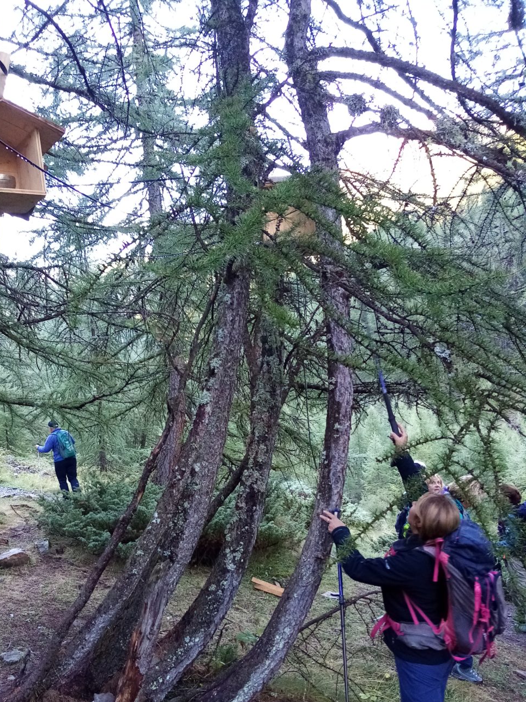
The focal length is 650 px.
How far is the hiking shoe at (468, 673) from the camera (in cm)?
540.0
